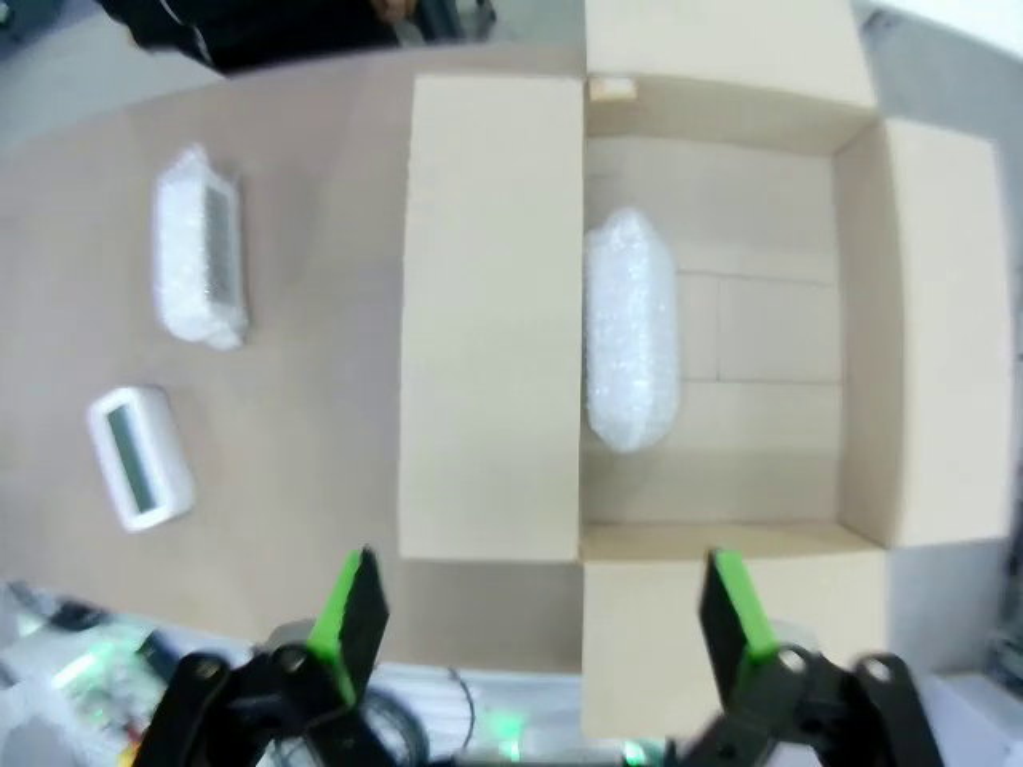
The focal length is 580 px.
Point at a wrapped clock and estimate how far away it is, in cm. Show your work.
Location: (632, 334)
Edges: (632, 210), (632, 451)
Span in pixels = 451 − 210 = 241 px
Physical span ≈ 17.7 cm
Depth = focal length × physical span ÷ span in pixels = 580 × 17.7 ÷ 241 = 42.6 cm
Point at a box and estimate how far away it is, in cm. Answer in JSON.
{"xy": [895, 320], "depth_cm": 38.1}
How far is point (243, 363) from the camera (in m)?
0.514
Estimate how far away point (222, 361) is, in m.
0.515
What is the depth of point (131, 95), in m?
1.433
